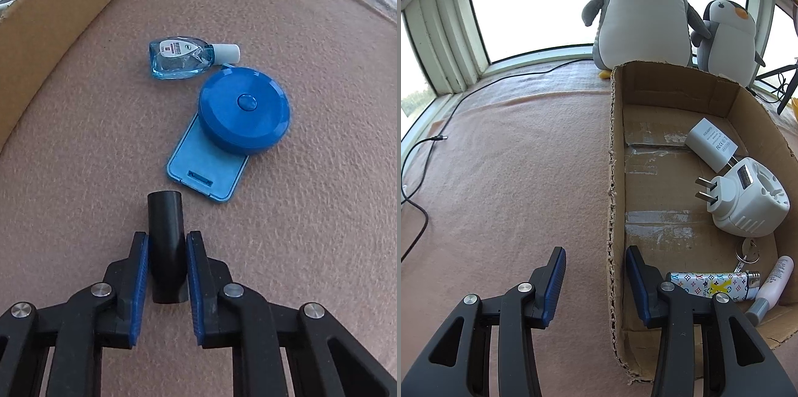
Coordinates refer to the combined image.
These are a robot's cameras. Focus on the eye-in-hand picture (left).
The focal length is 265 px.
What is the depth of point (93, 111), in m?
0.152
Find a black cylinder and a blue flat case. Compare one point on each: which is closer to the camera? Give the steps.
Black cylinder: at (165, 238), depth: about 11.4 cm
Blue flat case: at (204, 165), depth: about 13.4 cm
Comparison: 11.4 < 13.4
Answer: black cylinder
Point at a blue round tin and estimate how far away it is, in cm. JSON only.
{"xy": [244, 109], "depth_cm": 12.6}
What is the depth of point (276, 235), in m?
0.125
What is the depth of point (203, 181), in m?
0.134
